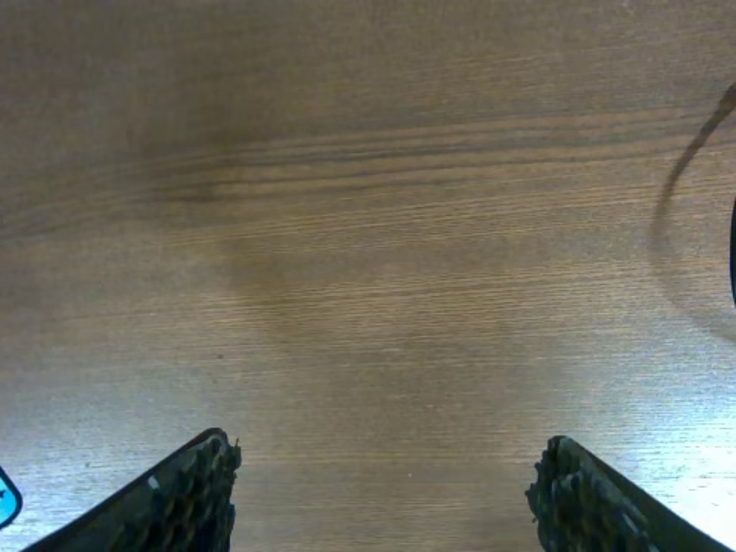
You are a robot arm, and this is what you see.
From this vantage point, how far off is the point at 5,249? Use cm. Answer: 36.5 cm
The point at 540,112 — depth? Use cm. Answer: 30.2 cm
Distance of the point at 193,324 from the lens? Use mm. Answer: 337 mm
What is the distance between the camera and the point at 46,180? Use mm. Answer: 361 mm
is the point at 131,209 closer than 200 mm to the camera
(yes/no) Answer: No
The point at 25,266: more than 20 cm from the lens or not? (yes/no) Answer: Yes
